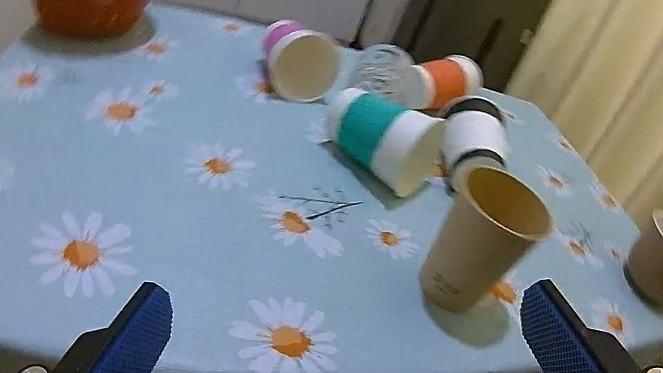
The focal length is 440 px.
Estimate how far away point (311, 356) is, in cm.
22.9
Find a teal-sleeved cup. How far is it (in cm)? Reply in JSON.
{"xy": [387, 141], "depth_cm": 35.6}
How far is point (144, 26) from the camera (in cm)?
47.7
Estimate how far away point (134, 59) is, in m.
0.411
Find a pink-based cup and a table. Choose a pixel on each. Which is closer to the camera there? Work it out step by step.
Pink-based cup: at (301, 59), depth ≈ 43.2 cm
Table: at (177, 230), depth ≈ 26.7 cm
Depths: 26.7 < 43.2
Closer: table
